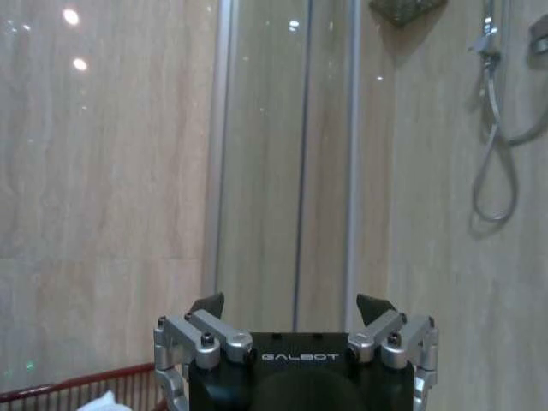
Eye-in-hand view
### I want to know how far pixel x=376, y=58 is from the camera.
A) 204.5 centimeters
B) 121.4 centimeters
B) 121.4 centimeters

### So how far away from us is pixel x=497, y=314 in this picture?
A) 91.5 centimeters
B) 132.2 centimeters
A) 91.5 centimeters

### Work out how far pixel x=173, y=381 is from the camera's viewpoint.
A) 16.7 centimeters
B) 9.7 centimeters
A) 16.7 centimeters

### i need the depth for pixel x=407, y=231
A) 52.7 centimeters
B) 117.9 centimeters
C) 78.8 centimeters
B) 117.9 centimeters

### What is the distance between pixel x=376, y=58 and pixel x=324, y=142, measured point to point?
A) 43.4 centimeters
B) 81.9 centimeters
A) 43.4 centimeters

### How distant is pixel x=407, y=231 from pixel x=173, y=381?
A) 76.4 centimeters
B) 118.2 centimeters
B) 118.2 centimeters

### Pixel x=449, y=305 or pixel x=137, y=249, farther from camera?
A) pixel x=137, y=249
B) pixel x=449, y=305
B) pixel x=449, y=305

